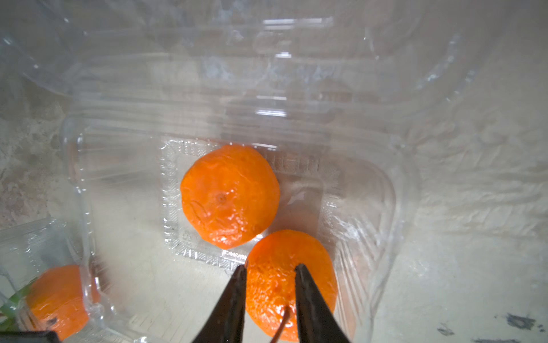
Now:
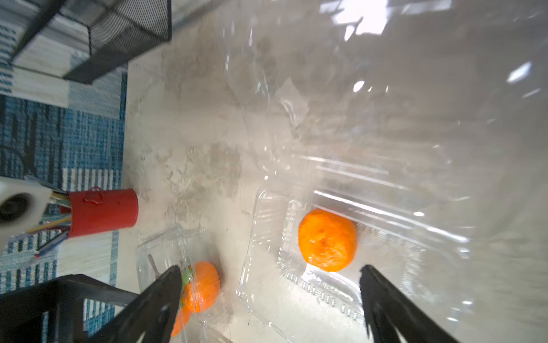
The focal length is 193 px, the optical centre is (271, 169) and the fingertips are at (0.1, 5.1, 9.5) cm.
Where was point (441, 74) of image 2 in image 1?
out of view
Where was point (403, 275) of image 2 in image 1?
[321, 213]
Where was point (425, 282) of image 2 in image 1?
[347, 215]
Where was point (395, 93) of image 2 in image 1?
out of view
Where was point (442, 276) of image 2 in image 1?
[365, 203]
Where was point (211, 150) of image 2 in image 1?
[26, 89]
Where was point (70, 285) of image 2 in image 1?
out of view
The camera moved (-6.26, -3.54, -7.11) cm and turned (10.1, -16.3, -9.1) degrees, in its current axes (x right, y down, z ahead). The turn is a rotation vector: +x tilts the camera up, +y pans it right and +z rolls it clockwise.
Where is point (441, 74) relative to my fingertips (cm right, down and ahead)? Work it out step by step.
Match in image 1: out of view, so can't triangulate
Estimated depth ≈ 17.1 cm
Right of the camera ≈ 15.2 cm
Down from the camera ≈ -8.0 cm
Offset = (right, down, depth) - fingertips = (15.2, -8.0, 17.1) - (0.1, 5.1, 9.5) = (15.1, -13.1, 7.6) cm
Between the fingers? no
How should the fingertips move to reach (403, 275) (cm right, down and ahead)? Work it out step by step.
Match in image 1: (321, 213)
Lens distortion: small
Without the rotation = (321, 213) rotated by (-10.1, 16.3, 9.1) degrees = (379, 273)
Parallax in x = 379 - 403 = -24 px
Pixels from centre = 379 - 271 = 108 px
Depth = (focal length * move right - pixels from centre * move ahead) / parallax = (193 * (-6.26) - 108 * (-7.11)) / (-24) = (-1208.18 - (-767.88)) / (-24) = -440.3 / (-24) = 18.3 cm
Right of the camera ≈ 12.6 cm
Down from the camera ≈ 9.3 cm
Offset = (right, down, depth) - fingertips = (12.6, 9.3, 18.3) - (0.1, 5.1, 9.5) = (12.5, 4.2, 8.8) cm
Between the fingers? no
